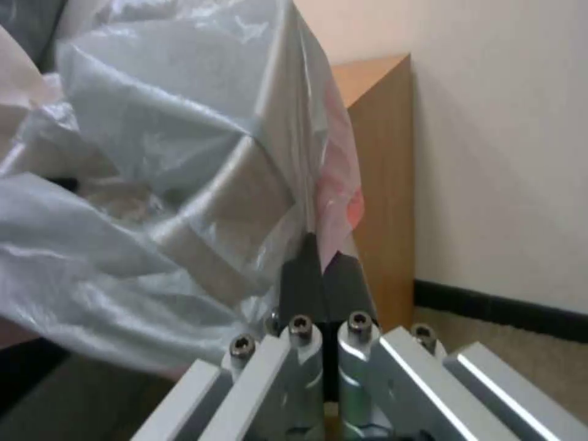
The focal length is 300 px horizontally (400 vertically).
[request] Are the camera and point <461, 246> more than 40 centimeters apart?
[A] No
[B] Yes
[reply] B
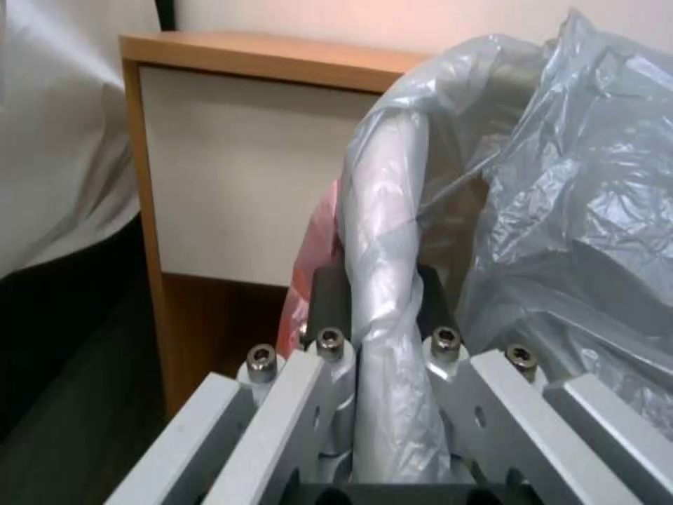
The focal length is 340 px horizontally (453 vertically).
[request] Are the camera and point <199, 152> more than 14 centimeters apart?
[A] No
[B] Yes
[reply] B
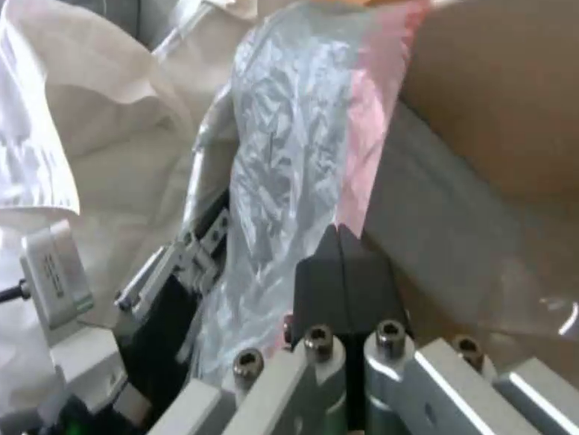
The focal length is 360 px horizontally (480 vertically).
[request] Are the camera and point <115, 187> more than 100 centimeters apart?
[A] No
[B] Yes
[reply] A
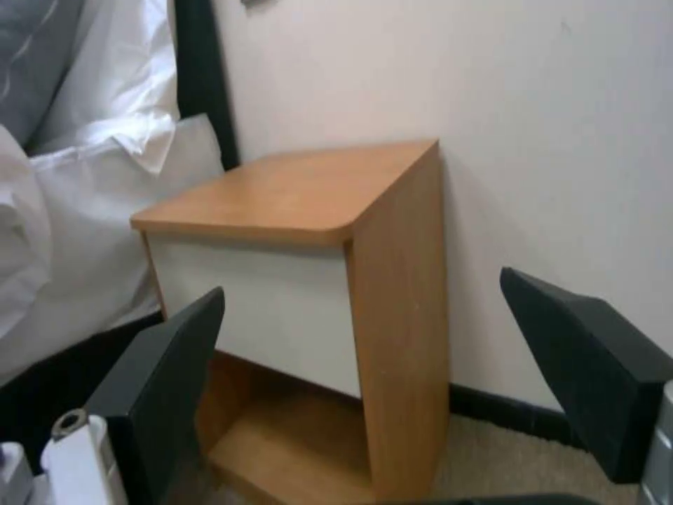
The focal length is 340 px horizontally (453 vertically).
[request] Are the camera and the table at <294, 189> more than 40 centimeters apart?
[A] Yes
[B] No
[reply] A
